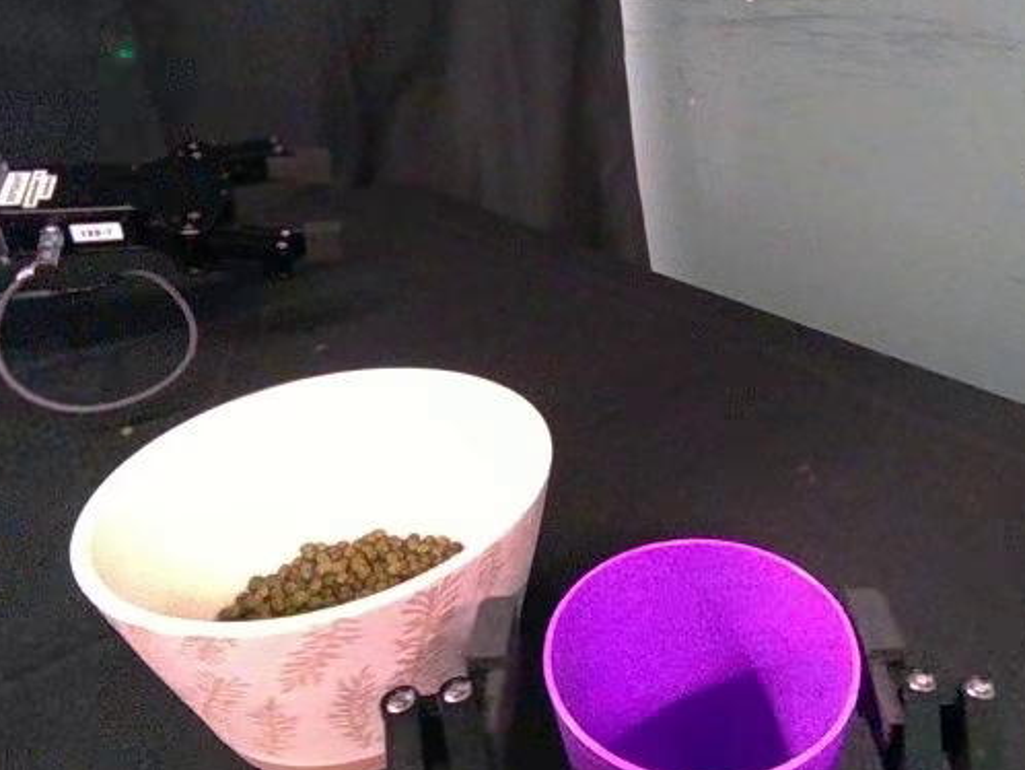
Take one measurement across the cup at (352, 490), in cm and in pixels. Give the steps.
True size ≈ 12.9 cm
Edge pixels: (182, 696), (450, 373)
Size in the image = sqrt((450 - 182)^2 + (696 - 373)^2) = 420 px
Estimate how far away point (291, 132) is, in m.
0.860
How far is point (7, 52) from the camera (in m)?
0.728
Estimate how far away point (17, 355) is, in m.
0.534
